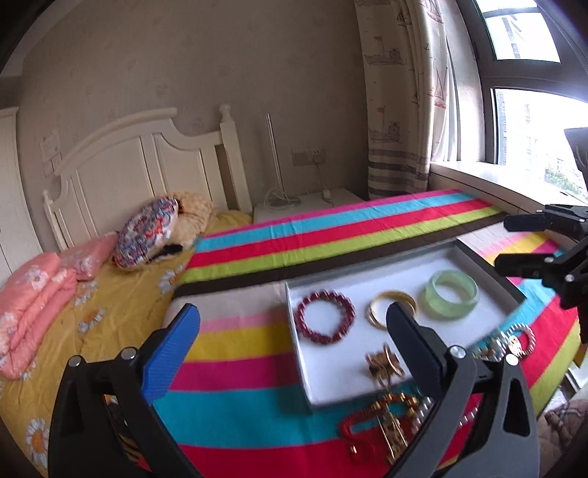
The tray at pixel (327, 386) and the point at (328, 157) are 46 in apart.
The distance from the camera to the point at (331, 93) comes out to 40 in.
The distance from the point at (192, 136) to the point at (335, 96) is 31 in.
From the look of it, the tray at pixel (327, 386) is 7 in from the camera.
